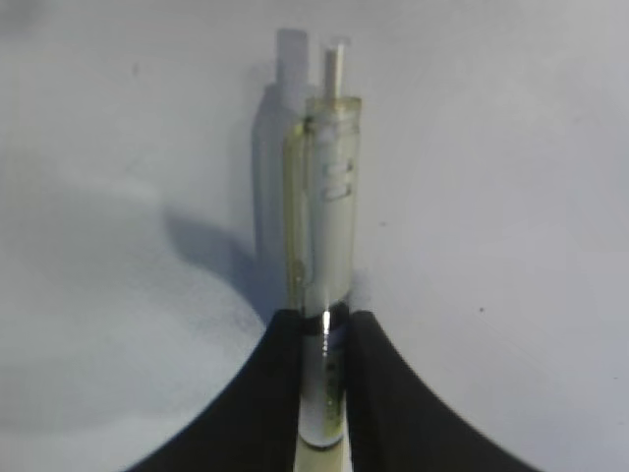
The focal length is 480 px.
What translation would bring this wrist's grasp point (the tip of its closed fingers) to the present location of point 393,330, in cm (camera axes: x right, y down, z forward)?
(1.9, -0.2, 0.8)

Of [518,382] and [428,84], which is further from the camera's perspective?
[518,382]

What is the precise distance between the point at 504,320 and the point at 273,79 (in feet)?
0.291

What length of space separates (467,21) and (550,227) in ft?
0.185

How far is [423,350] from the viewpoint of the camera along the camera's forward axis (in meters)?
0.132

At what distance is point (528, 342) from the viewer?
13.7 centimetres

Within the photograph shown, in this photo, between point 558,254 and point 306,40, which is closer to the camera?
point 306,40

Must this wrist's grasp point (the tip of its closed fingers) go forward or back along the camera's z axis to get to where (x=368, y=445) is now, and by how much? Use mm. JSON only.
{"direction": "back", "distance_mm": 35}

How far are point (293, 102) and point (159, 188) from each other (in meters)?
0.035

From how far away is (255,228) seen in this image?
113mm

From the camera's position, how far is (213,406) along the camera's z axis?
79mm

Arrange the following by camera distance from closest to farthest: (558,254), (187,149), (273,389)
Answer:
(273,389) < (187,149) < (558,254)

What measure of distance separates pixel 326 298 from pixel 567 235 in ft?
0.223

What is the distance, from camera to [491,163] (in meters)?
0.116

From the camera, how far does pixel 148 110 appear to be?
0.100 metres

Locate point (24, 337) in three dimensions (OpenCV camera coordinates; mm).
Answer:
(-68, 28, 115)

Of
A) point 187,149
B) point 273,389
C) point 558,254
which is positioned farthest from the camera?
point 558,254

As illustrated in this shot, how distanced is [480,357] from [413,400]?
6.5 cm

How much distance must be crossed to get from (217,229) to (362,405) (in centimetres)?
5.0

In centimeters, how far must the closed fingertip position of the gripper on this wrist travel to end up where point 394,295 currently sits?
2.2

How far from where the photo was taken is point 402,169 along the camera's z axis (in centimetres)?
11.3

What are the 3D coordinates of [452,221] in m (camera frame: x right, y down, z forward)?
(0.034, 0.000, 0.120)

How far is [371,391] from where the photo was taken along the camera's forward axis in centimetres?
8.3

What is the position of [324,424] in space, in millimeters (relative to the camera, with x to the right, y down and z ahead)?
(2, 47, 112)

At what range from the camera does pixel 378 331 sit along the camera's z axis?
10.6 cm

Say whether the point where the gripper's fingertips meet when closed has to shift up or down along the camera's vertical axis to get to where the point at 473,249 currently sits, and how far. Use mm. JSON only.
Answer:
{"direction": "up", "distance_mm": 24}

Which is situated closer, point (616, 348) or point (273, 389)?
point (273, 389)
